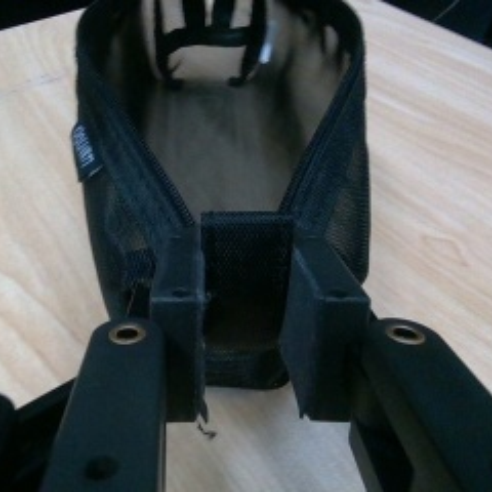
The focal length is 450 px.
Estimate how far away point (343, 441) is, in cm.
14.2
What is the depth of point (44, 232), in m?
0.197
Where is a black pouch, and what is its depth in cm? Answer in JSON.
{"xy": [220, 132], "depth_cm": 24.7}
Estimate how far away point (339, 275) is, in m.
0.080
